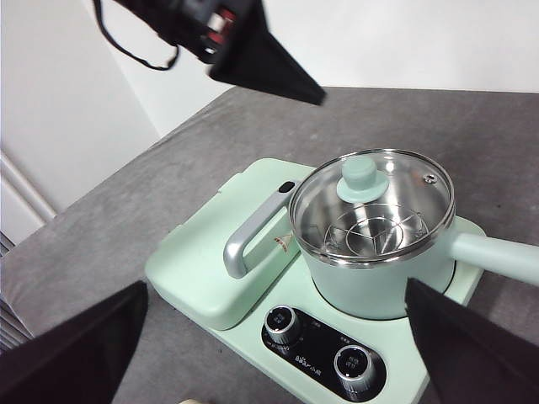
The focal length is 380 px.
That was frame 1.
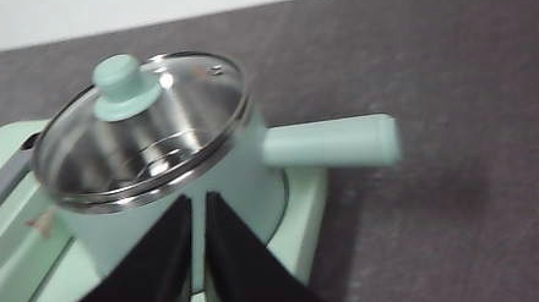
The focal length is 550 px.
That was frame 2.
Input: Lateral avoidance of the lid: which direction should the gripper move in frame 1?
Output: Left.
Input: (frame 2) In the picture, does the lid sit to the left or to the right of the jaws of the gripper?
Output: Left.
